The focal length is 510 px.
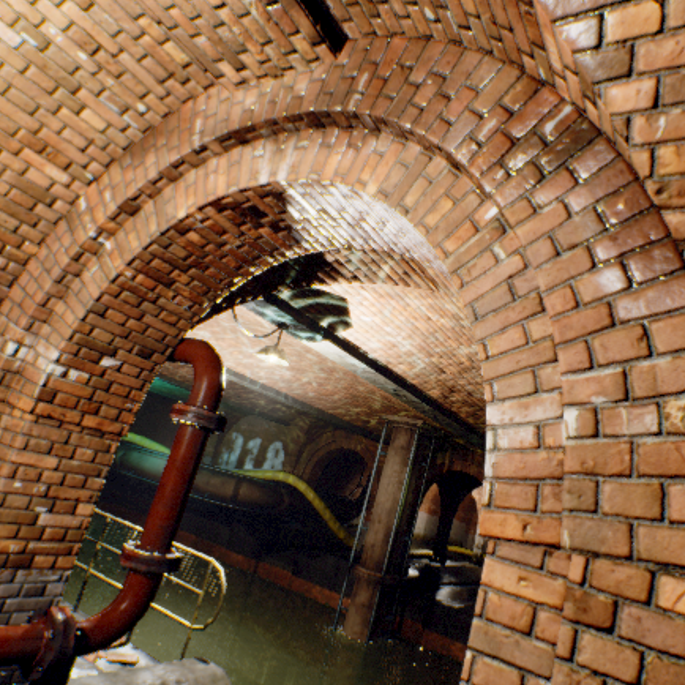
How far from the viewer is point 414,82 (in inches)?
90.6

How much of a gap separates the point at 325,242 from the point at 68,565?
2.92 m

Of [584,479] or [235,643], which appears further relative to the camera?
[235,643]

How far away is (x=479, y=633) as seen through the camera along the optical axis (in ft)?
4.74

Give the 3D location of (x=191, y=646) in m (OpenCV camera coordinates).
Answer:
(-5.35, 10.95, 17.99)

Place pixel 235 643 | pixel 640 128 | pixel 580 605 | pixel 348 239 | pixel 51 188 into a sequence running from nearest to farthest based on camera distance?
pixel 580 605
pixel 640 128
pixel 348 239
pixel 51 188
pixel 235 643

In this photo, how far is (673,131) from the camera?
1397 millimetres

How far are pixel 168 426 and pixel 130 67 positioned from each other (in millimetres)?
25785

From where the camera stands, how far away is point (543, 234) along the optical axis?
1.65 metres

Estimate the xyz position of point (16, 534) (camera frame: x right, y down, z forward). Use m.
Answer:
(-2.11, 1.27, 3.47)

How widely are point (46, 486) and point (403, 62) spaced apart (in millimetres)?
3430

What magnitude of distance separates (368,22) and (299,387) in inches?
422

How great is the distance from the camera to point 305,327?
6.50m

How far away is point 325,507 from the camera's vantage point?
1896 centimetres

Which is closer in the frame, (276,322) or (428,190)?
(428,190)

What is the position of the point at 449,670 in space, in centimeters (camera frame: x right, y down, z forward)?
(267, 820, 1178)

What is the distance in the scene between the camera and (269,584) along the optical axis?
54.5 feet

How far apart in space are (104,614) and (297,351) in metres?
6.87

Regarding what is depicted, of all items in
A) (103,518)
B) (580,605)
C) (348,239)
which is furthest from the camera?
(103,518)

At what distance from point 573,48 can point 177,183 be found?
2595 mm

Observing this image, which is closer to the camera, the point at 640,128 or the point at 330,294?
the point at 640,128

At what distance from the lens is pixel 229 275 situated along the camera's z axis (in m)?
3.81

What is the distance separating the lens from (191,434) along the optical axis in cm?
368
